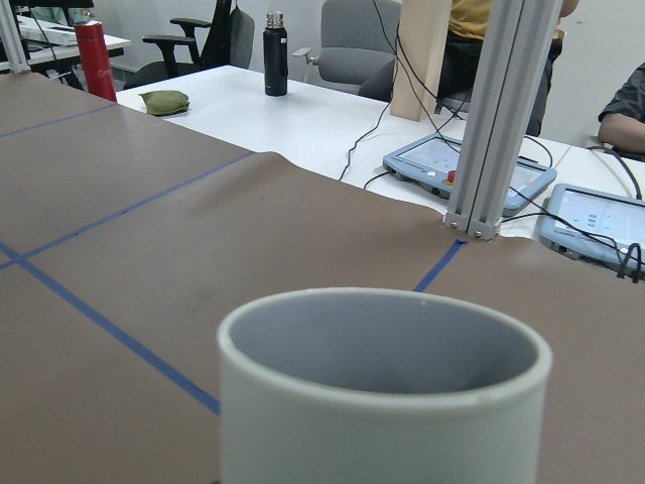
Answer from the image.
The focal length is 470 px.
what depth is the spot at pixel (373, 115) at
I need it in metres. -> About 1.294 metres
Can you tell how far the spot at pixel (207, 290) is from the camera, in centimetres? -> About 50.6 centimetres
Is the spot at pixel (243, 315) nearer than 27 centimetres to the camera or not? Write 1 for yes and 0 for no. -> 1
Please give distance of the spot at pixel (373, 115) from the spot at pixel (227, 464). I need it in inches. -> About 49.3 inches
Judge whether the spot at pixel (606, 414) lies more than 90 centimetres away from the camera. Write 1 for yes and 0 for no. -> 0
